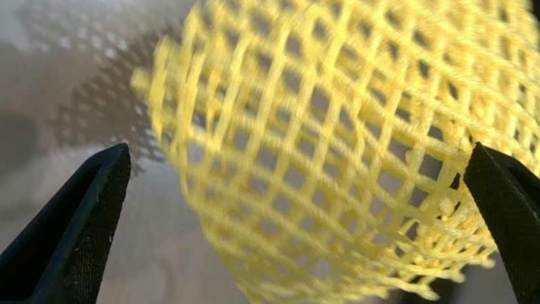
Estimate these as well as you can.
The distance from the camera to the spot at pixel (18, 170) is 27 centimetres.
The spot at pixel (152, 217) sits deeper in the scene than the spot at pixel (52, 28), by 5 centimetres.
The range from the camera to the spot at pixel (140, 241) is 32 centimetres.
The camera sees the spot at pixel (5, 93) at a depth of 26 centimetres.
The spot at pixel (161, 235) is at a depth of 32 centimetres.
